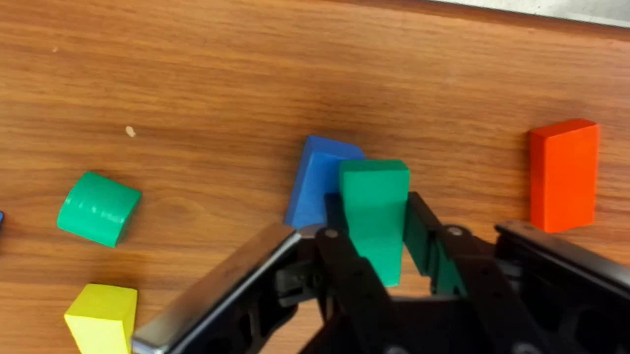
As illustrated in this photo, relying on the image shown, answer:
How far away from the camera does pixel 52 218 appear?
0.210 meters

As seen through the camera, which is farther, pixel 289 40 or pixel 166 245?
pixel 166 245

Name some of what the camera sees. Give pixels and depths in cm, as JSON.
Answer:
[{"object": "green rectangular block", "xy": [374, 221], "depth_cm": 16.7}, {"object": "blue rectangular block", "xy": [315, 185], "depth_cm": 17.9}]

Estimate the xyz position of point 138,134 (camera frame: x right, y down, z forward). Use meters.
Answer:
(-0.096, -0.023, 0.195)

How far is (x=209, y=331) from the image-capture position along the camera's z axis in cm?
8.3

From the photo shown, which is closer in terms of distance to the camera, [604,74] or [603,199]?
[604,74]

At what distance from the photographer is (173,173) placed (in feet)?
0.669

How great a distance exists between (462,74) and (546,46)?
4.5cm

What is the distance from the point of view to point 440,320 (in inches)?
3.48

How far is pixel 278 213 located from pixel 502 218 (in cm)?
14.1

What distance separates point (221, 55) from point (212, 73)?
11 millimetres

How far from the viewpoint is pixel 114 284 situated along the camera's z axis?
0.745ft

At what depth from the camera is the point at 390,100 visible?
0.644 ft

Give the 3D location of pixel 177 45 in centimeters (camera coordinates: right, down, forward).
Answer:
(-6.9, -6.6, 18.0)

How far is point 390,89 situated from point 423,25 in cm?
3.5

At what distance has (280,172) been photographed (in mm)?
208

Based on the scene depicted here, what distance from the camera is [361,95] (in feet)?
0.638

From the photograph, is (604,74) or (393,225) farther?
(604,74)
